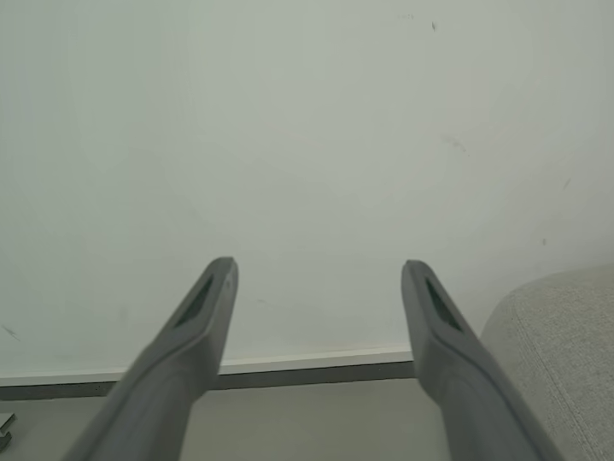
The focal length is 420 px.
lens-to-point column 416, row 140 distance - 627 mm
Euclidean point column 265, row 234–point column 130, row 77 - 316 mm
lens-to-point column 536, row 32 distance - 549 mm
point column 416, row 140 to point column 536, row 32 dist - 210 mm
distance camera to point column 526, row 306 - 413 mm
